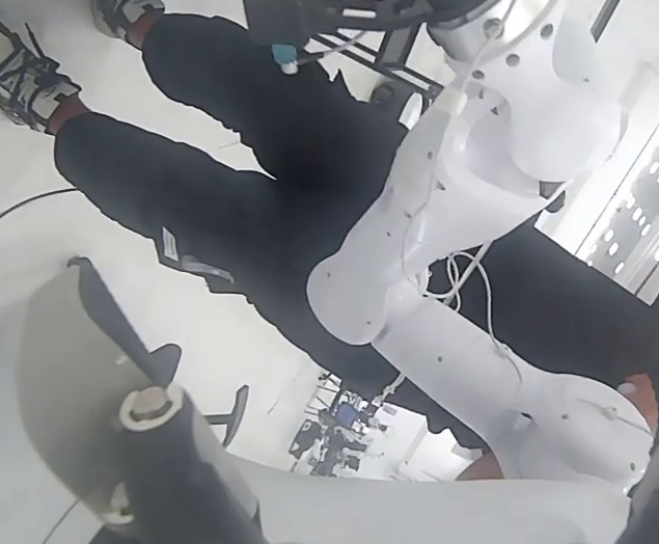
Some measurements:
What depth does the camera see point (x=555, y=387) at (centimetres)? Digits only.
45.9
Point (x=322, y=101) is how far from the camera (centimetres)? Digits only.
92.2
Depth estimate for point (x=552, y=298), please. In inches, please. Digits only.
30.6
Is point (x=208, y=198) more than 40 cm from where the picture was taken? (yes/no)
Yes
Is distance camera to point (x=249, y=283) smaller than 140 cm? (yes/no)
Yes
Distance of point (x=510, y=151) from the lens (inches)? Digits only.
12.3
